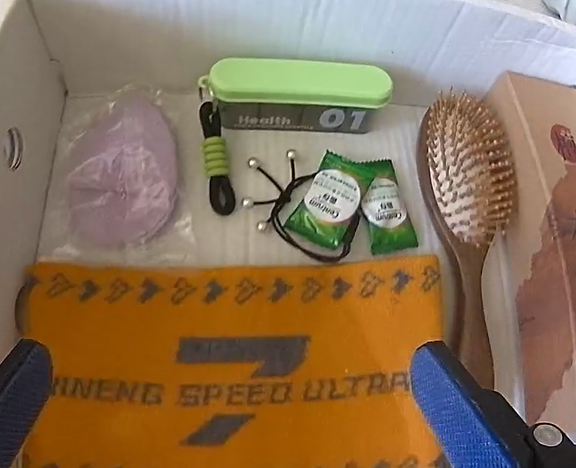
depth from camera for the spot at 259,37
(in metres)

0.226 m.

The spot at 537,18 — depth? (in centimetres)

21.1 cm.

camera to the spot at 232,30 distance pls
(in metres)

0.219 m.

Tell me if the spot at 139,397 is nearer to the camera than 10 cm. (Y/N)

N.

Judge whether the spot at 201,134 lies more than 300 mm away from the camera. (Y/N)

N.

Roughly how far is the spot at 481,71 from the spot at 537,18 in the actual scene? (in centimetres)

5.6 cm.

